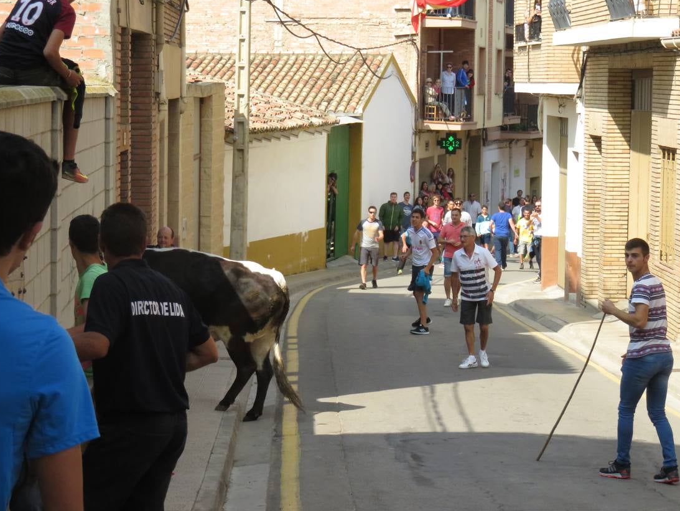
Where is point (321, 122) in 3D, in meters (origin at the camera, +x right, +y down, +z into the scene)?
(-0.51, -3.64, 29.70)

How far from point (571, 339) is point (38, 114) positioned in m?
11.7

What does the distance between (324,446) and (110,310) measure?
566 centimetres

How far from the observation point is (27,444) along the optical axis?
8.07 ft

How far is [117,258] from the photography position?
4969mm

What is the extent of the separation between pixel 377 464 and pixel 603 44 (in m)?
12.7

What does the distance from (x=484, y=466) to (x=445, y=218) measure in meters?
22.2

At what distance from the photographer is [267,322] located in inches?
440

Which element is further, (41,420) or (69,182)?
(69,182)

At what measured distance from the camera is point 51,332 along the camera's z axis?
2.40 metres

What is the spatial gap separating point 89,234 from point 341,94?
27.9m

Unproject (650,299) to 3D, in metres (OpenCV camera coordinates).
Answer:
(2.47, 0.35, 8.61)

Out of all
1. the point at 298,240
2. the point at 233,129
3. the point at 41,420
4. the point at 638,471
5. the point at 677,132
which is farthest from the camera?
the point at 298,240

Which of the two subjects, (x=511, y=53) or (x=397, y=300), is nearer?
(x=397, y=300)

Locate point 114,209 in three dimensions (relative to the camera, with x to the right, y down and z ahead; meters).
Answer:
(-1.07, -0.22, 5.12)

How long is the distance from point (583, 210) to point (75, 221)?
55.1ft

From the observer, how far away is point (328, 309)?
21.1m

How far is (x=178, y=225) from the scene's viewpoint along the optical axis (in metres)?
18.7

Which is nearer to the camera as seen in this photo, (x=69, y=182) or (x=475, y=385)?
(x=69, y=182)

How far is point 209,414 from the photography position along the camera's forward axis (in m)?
10.8

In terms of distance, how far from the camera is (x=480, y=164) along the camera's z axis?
4751 centimetres

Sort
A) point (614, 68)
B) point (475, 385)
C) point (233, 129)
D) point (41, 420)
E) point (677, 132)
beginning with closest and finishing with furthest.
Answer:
point (41, 420) < point (475, 385) < point (677, 132) < point (614, 68) < point (233, 129)

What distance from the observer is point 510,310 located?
22104 mm
